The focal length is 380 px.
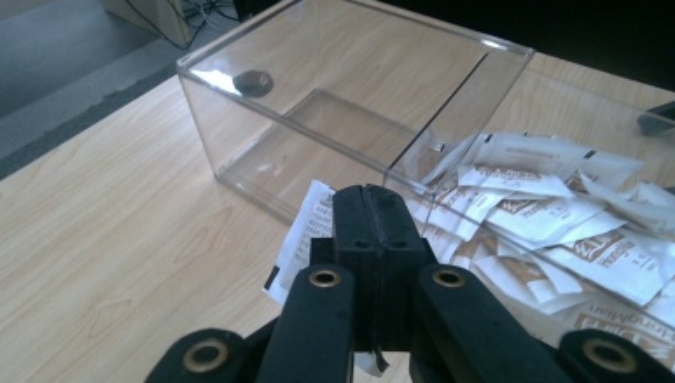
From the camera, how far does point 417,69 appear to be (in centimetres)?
31.9

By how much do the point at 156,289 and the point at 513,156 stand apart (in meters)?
0.266

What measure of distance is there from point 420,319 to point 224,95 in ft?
0.641

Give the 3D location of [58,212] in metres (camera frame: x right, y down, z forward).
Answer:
(-0.227, 0.017, 0.298)

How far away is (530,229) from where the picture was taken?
0.735ft

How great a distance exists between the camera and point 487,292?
6.8 centimetres

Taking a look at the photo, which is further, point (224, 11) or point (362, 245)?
point (224, 11)

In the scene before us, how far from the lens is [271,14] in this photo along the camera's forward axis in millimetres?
288

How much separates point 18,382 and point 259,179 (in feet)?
0.631

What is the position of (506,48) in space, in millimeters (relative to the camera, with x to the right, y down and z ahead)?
(116, -99, 265)

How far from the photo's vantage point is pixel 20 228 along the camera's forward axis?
11.30 inches

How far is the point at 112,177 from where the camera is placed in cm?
32.3

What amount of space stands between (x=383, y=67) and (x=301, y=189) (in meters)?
0.154

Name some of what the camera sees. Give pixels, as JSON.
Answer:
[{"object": "divider", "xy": [439, 109]}, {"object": "sachet", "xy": [305, 236]}]

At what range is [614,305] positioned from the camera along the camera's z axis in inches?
7.98

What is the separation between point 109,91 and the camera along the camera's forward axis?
4.404 feet

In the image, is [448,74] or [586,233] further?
[448,74]
